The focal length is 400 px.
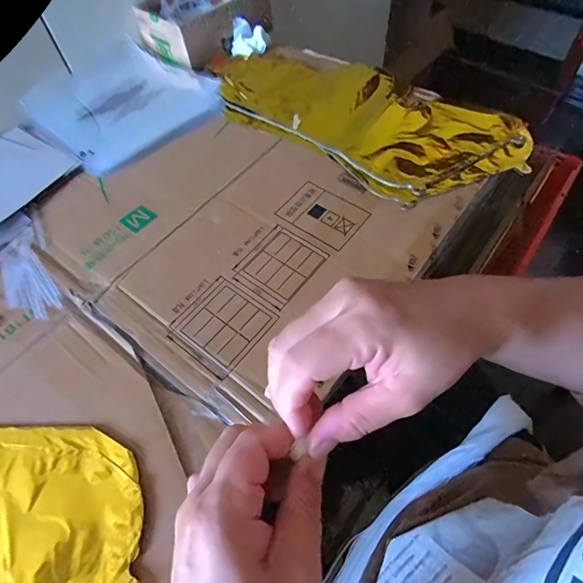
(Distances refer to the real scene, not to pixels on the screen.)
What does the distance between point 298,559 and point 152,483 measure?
0.584 ft

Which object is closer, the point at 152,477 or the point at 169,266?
the point at 152,477

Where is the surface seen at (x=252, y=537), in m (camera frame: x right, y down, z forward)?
(-0.016, 0.103, 0.170)

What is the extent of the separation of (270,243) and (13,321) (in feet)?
0.896

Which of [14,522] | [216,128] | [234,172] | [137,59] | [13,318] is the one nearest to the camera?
[14,522]

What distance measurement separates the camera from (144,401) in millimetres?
354

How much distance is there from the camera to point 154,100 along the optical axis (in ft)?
2.016

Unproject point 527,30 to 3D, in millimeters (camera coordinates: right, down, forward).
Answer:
(244, -270, 417)

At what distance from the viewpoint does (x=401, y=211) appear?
457mm

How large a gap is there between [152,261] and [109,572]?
27.8cm

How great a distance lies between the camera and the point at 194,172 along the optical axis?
51.7cm

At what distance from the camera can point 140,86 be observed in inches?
24.95

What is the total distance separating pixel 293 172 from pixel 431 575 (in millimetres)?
422

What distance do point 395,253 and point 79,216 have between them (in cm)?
37.1

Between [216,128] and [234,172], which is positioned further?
[216,128]

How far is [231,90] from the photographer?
589mm

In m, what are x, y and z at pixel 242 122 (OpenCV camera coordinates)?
(-0.069, -0.236, 0.563)

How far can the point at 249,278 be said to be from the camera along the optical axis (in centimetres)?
41.9

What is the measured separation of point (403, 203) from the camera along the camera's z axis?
462 millimetres

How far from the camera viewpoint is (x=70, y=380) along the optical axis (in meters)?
0.365

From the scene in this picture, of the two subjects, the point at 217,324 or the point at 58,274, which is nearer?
the point at 217,324

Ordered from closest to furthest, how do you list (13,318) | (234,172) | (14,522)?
1. (14,522)
2. (13,318)
3. (234,172)

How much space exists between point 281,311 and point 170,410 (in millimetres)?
135
